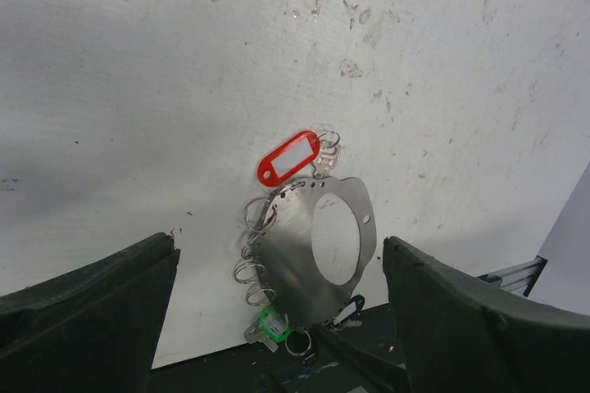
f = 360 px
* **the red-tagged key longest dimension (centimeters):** 5.0
